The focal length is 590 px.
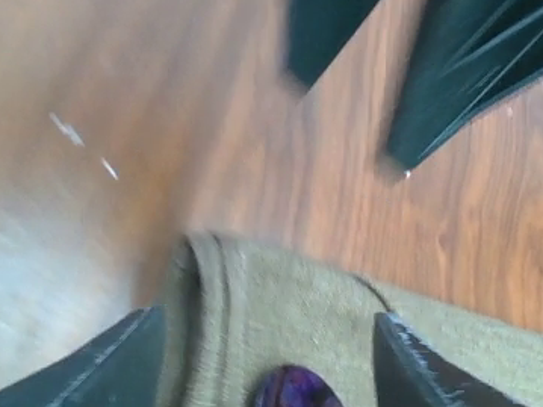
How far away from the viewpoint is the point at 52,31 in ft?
0.828

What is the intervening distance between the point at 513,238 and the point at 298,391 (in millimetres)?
205

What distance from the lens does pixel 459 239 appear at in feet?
1.092

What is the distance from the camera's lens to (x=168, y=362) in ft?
0.680

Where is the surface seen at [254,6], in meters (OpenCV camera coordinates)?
(-0.008, -0.103, 0.315)

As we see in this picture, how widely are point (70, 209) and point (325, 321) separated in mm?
112

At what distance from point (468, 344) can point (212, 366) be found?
135 mm

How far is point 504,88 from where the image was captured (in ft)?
0.570

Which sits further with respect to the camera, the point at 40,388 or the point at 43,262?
the point at 43,262

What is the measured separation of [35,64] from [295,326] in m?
0.149

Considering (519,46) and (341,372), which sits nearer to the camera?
(519,46)

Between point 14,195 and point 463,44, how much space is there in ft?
0.541

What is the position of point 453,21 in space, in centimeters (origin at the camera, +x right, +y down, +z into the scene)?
(4.6, -4.6, 15.0)

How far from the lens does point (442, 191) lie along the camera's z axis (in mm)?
340

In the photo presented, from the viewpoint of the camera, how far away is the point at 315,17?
0.696 feet

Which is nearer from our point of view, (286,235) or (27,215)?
(27,215)

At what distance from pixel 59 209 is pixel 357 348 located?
13.5 centimetres

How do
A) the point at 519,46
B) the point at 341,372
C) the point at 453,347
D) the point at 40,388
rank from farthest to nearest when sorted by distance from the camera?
1. the point at 453,347
2. the point at 341,372
3. the point at 519,46
4. the point at 40,388

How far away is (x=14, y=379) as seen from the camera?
0.201 metres

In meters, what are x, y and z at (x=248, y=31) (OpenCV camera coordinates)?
(-0.011, -0.088, 0.307)

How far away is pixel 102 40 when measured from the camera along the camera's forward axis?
0.863 ft

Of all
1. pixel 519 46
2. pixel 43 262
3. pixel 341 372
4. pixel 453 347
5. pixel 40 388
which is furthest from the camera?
pixel 453 347

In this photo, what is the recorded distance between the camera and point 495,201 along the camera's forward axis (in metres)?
0.362
